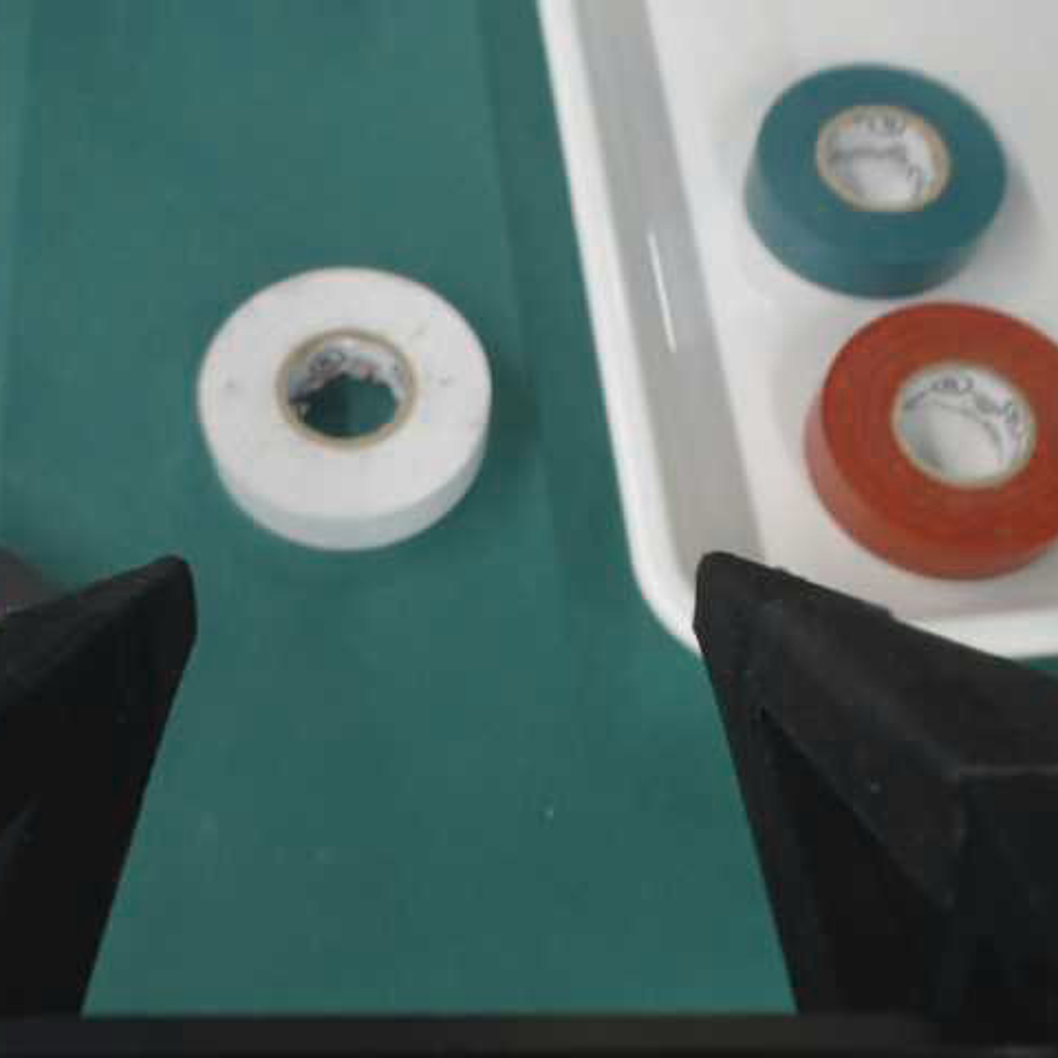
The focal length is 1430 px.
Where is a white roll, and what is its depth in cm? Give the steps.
Pixel: (340, 494)
Opposite edges: (199, 408), (488, 408)
Apparent size = 488 − 199 = 289 px
Physical size ≈ 7.4 cm
Depth = focal length × physical size ÷ apparent size = 1430 × 7.4 ÷ 289 = 36.6 cm
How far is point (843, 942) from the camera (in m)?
0.12
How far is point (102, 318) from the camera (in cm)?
39.9
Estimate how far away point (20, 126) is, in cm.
42.7
